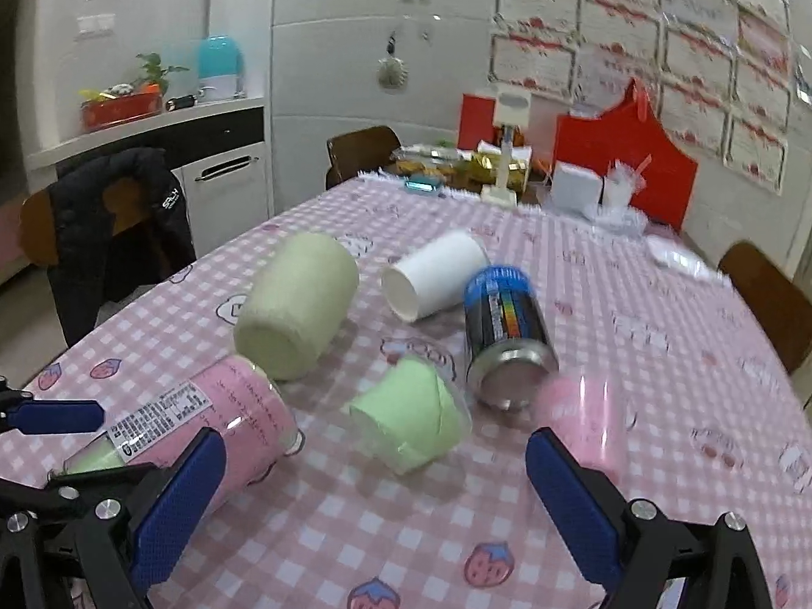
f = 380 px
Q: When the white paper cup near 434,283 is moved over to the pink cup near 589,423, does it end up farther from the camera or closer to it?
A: closer
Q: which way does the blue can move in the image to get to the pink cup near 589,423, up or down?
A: down
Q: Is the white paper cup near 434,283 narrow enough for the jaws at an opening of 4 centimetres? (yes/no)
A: no
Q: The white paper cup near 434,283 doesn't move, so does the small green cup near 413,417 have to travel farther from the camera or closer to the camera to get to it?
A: farther
